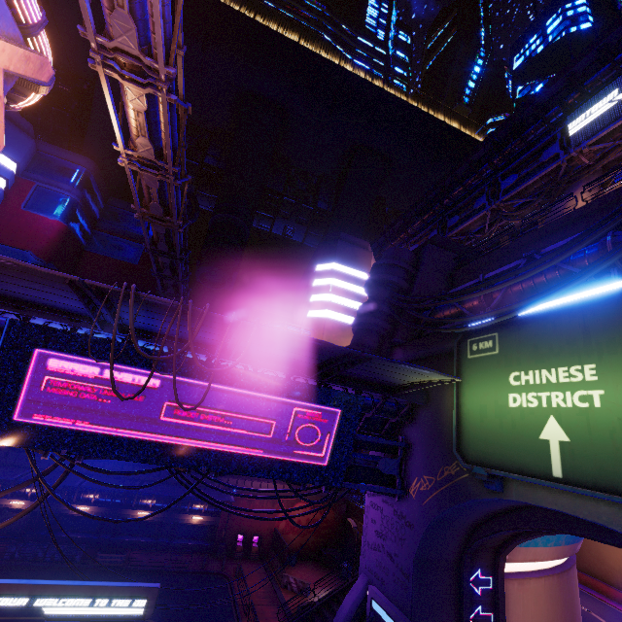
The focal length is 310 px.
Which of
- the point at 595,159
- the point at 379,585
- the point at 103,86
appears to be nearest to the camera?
the point at 103,86

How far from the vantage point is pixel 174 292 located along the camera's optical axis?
1278 inches

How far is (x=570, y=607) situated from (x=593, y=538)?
14.6 m

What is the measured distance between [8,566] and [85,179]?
4110cm

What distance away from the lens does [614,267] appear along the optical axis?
989 centimetres

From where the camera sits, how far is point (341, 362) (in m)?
12.5

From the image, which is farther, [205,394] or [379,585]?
[379,585]

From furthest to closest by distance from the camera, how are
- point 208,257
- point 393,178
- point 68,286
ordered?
point 393,178
point 208,257
point 68,286

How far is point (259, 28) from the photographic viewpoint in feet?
193

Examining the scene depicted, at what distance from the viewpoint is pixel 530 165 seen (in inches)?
1251

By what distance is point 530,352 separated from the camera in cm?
1095

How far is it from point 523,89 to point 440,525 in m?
92.3

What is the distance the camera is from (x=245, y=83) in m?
59.0

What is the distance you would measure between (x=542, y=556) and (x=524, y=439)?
12.8 meters

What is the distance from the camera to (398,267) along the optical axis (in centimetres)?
2027

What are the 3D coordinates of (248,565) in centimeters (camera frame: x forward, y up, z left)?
(2952, -2412, 595)

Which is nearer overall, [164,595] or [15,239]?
[164,595]

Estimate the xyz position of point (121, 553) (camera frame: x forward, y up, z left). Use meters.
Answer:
(25.98, -20.26, 15.79)

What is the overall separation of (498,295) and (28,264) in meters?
16.4

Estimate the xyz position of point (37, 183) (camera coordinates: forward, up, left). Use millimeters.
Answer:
(38000, 15616, 33428)

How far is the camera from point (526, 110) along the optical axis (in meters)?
31.6

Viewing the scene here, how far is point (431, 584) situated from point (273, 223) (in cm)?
6936

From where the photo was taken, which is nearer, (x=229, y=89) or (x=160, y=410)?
(x=160, y=410)
